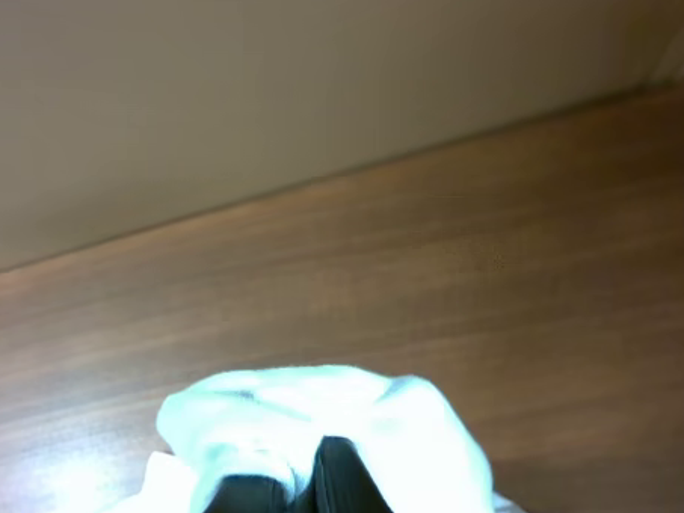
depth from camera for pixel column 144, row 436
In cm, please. 53.6 cm.
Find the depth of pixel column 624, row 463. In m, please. 0.445 m.
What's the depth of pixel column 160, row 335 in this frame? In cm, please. 59.3 cm.
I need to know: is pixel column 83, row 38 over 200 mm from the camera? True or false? True.
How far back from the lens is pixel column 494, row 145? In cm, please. 62.4 cm.
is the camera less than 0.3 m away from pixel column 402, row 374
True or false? False.
